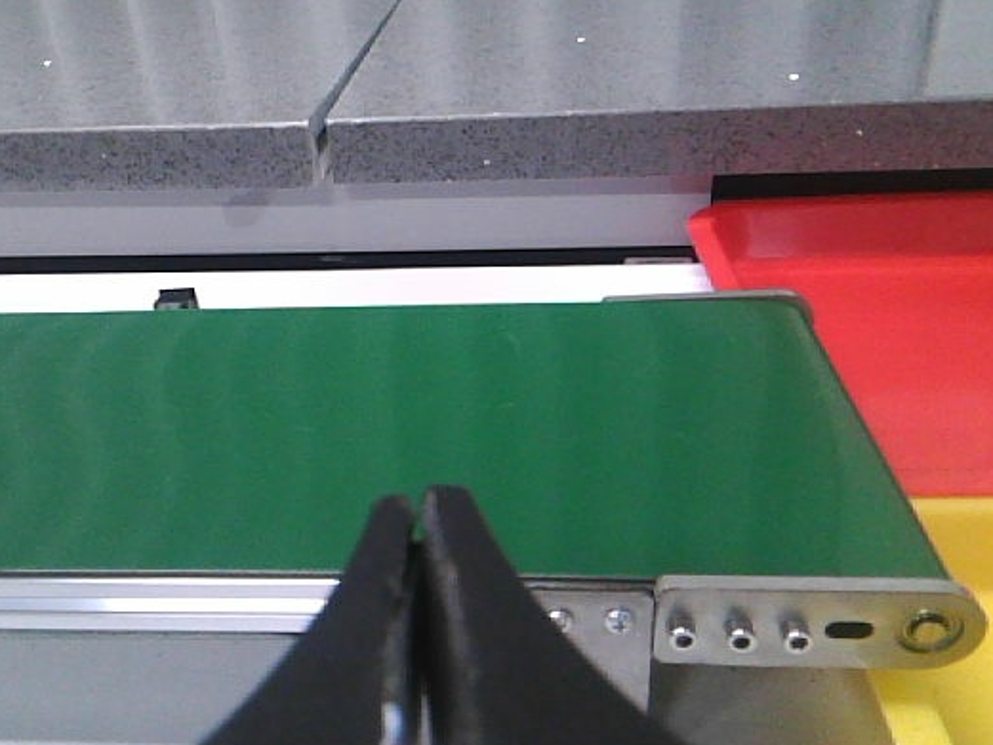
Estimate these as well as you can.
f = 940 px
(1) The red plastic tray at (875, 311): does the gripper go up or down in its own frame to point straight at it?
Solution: down
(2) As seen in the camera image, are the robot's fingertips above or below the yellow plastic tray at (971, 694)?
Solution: above
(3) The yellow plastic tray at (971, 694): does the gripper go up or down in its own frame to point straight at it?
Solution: down
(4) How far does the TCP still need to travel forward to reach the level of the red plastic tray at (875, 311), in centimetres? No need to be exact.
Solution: 36
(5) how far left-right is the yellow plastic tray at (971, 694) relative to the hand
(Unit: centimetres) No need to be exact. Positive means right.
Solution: +17
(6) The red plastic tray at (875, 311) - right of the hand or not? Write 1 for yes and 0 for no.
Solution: 1
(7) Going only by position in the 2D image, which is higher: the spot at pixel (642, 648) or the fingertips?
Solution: the fingertips
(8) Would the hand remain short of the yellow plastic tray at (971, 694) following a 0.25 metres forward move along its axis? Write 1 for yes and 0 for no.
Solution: 0
